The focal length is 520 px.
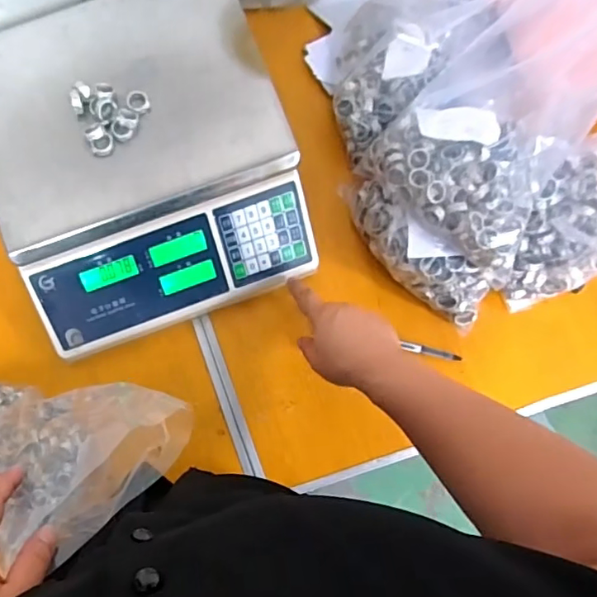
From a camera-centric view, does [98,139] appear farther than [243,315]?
No

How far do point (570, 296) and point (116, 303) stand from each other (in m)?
0.489

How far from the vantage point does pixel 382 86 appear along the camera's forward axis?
24.35 inches

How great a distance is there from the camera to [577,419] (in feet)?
4.438

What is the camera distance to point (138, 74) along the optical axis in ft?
1.655

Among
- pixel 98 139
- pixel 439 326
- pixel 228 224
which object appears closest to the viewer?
pixel 98 139

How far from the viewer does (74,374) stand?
0.536 m

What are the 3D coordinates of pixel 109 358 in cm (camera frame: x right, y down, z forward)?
(-20.8, 6.6, 54.1)

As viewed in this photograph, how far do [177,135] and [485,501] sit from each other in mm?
396

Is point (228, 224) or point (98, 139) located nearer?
point (98, 139)

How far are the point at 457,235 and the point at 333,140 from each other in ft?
0.639

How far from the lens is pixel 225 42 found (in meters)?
0.522

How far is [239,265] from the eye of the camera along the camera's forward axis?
0.543 m

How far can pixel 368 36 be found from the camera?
0.618 meters

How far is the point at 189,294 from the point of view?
1.749ft

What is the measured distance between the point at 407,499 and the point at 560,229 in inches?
12.12

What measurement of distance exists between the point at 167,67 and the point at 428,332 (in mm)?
383

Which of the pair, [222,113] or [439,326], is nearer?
[222,113]

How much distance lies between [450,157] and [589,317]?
250mm

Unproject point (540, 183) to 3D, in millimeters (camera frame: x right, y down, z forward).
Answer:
(213, -101, 552)

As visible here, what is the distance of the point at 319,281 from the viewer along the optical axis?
0.615 metres

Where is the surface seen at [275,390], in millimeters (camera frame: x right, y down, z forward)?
(-29, 101, 565)

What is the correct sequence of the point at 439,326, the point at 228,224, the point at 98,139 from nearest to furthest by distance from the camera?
the point at 98,139 < the point at 228,224 < the point at 439,326
